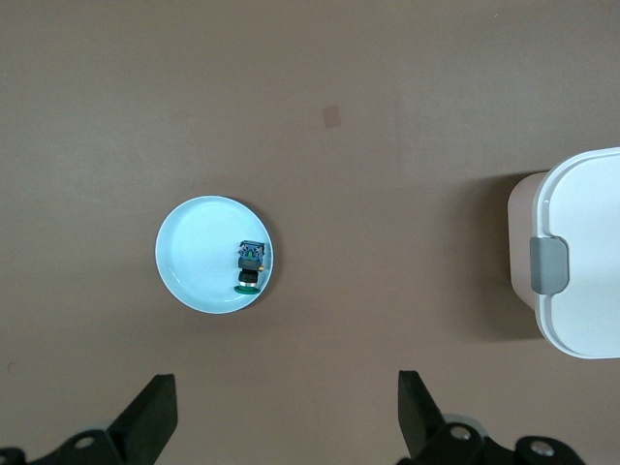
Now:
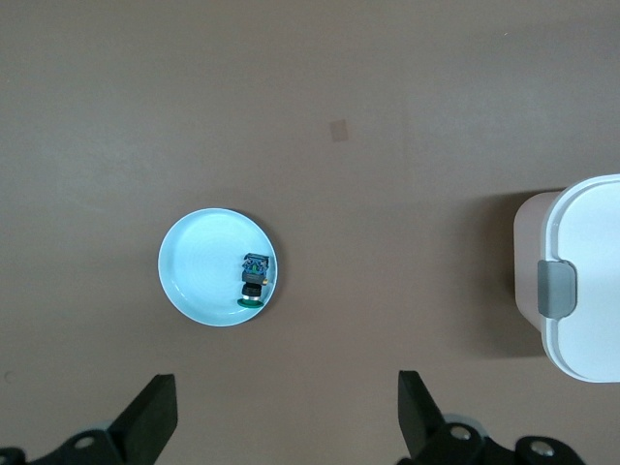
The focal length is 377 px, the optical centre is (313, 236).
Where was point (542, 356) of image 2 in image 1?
[540, 337]
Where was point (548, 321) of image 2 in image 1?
[541, 297]
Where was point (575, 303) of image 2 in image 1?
[568, 279]
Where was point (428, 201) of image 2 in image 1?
[422, 185]
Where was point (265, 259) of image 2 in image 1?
[261, 245]
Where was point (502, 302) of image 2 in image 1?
[498, 284]
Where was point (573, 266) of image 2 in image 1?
[565, 242]
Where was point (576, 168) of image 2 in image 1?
[569, 148]
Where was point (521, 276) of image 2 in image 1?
[516, 256]
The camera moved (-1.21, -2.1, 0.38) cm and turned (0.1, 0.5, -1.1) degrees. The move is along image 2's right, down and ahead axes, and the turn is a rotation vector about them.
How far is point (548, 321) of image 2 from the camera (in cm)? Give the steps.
Same point in image 1: (541, 297)
Lens distortion: small
Corrected for the turn = (541, 297) rotated by (-0.1, -0.5, 1.1) degrees = (535, 302)
Disparity in y = 302 - 321 = -19 px
Pixels from centre = 302 - 236 = 66 px
Depth = (focal length · move down - pixels from centre · move ahead) / disparity = (377 · (-2.1) - 66 · 0.38) / (-19) = (-791.7 - 25.08) / (-19) = -816.78 / (-19) = 43.0 cm
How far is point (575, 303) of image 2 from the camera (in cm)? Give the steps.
Same point in image 1: (568, 279)
Lens distortion: small
Corrected for the turn = (568, 279) rotated by (-0.1, -0.5, 1.1) degrees = (562, 284)
Disparity in y = 284 - 303 = -19 px
Pixels from centre = 284 - 236 = 48 px
Depth = (focal length · move down - pixels from centre · move ahead) / disparity = (377 · (-2.1) - 48 · 0.38) / (-19) = (-791.7 - 18.24) / (-19) = -809.94 / (-19) = 42.6 cm
